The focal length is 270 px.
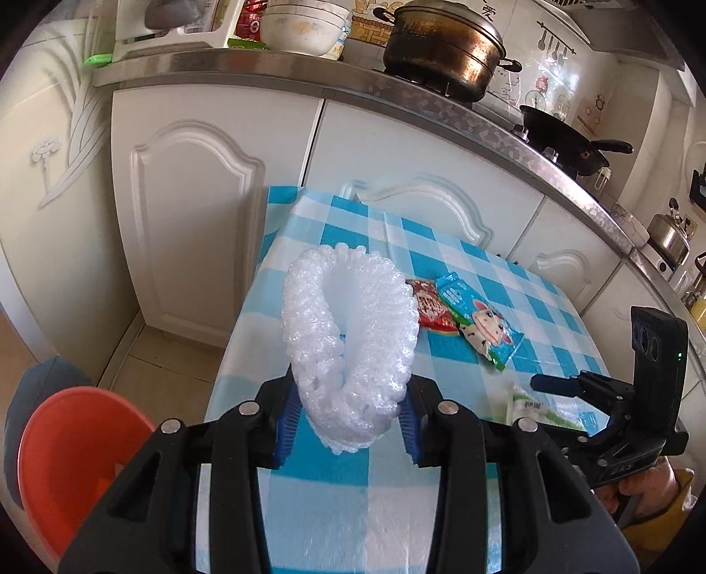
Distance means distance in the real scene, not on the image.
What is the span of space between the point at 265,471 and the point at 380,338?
0.336 ft

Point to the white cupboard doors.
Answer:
(194, 212)

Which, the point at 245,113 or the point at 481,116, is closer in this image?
the point at 481,116

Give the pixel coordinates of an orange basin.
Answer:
(65, 463)

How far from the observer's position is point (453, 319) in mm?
255

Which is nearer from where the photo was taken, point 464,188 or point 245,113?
point 245,113

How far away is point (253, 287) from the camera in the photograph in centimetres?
22.1

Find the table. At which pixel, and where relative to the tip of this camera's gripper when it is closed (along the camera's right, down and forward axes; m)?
(463, 265), offset (0.170, -0.069, 0.242)

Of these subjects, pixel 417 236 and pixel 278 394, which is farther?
pixel 417 236

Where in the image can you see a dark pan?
(564, 136)

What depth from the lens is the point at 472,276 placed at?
35.7 cm

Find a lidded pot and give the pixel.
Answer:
[446, 48]

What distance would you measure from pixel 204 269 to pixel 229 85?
0.356 metres

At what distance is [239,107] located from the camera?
1.000ft

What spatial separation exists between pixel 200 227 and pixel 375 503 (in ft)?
1.601

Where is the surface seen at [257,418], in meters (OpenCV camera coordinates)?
(-0.028, 0.039, 0.071)

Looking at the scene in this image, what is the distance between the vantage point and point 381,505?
11.9 cm

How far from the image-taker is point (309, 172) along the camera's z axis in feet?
1.248

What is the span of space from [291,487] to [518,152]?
1.546 feet

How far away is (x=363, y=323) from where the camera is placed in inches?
3.87

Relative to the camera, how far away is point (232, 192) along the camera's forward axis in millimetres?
395

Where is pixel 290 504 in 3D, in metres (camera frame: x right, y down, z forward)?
(-0.031, 0.115, 0.107)
